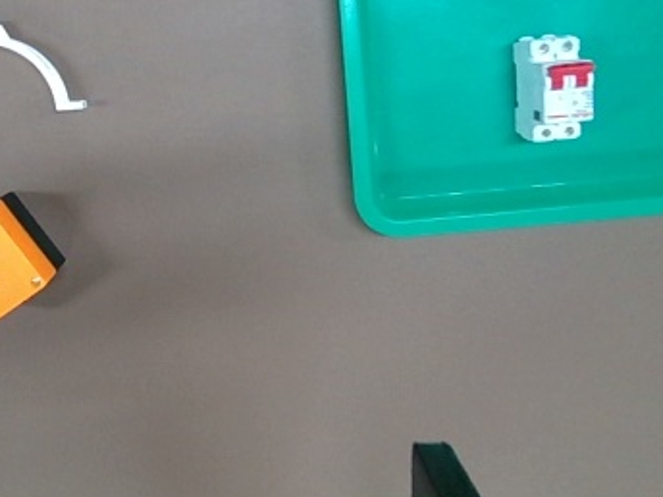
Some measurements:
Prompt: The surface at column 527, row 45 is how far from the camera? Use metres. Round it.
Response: 0.58 metres.

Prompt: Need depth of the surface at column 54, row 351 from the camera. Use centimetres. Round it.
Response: 65 centimetres.

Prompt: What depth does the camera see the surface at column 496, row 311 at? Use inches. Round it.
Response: 26 inches.

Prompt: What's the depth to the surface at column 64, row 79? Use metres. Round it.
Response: 0.58 metres.

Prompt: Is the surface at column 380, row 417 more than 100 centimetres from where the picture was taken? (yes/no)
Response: No.

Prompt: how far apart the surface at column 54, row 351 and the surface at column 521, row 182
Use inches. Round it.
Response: 17 inches.

